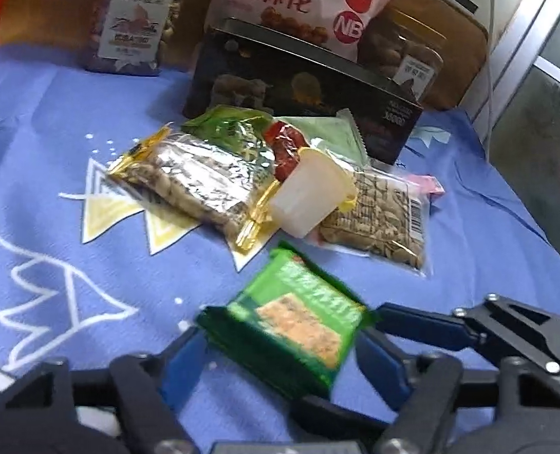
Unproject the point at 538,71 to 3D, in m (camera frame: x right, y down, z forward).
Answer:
(0.480, -0.300, 0.552)

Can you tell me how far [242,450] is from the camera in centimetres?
5.8

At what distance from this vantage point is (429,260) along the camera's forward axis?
28.1 cm

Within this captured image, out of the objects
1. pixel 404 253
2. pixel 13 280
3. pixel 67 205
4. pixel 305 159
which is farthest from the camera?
pixel 404 253

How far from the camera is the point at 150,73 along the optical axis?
37.6 cm

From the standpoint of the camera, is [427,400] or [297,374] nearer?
[427,400]

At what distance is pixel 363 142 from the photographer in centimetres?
31.5

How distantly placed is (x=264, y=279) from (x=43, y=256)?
0.342 ft

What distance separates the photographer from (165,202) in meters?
0.220

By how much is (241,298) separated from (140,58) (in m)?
0.316

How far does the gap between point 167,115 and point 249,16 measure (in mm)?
182

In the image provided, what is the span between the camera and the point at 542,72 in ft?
1.784

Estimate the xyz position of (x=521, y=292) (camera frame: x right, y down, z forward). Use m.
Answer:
(0.229, 0.060, 0.306)

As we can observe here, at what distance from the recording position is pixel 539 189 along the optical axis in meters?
0.572

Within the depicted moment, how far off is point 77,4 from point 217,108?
0.272 meters

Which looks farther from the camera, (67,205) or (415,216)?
(415,216)

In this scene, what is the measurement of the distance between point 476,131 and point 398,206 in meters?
0.525

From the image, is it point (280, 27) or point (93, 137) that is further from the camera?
point (280, 27)

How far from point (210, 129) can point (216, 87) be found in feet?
0.196

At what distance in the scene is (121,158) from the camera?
0.717 ft

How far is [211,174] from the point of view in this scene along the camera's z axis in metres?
0.225

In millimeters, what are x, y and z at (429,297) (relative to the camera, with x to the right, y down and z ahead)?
(103, 48, 247)

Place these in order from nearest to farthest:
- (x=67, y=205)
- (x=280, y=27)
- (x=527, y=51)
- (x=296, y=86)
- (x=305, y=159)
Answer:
1. (x=67, y=205)
2. (x=305, y=159)
3. (x=296, y=86)
4. (x=280, y=27)
5. (x=527, y=51)
